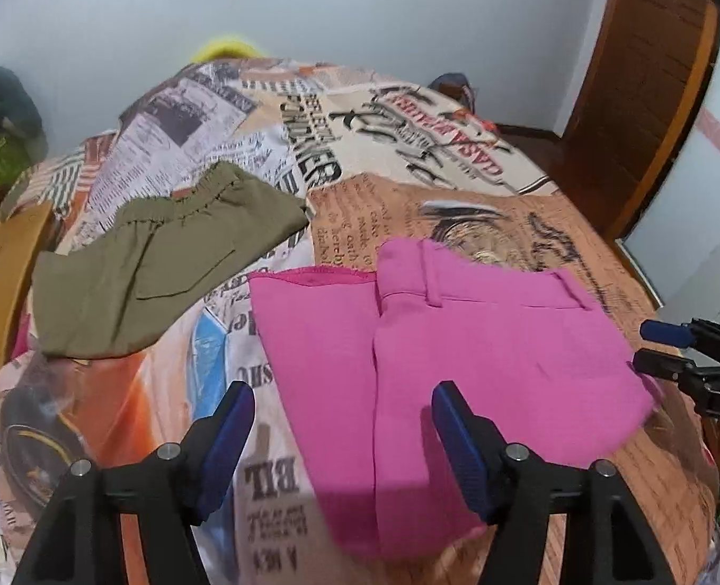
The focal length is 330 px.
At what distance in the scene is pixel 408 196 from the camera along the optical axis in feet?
0.95

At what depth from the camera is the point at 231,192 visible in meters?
0.34

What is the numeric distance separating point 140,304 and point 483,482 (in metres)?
0.32

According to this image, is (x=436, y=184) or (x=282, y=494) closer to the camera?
(x=282, y=494)

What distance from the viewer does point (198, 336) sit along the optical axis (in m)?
0.21

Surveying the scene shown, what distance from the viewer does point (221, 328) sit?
203 millimetres

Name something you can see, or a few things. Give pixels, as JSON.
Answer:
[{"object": "wooden door", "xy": [649, 95]}, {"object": "printed newspaper blanket", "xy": [394, 137]}]

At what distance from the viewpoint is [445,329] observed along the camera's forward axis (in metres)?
0.18

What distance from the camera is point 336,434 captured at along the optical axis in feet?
0.46

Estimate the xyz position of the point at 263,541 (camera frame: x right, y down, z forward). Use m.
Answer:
(-0.043, 0.113, 0.111)

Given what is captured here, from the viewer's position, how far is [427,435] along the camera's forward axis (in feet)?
0.43

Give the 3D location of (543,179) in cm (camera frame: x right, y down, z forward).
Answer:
(27.6, -17.0, 41.1)

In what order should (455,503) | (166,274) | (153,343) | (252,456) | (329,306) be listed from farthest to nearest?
(166,274) → (153,343) → (329,306) → (252,456) → (455,503)

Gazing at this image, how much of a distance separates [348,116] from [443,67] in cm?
128.5

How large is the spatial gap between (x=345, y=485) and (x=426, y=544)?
0.04 metres

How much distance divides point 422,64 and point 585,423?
167.2 cm

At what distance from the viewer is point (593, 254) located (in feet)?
1.09

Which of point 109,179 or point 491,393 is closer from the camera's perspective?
point 491,393
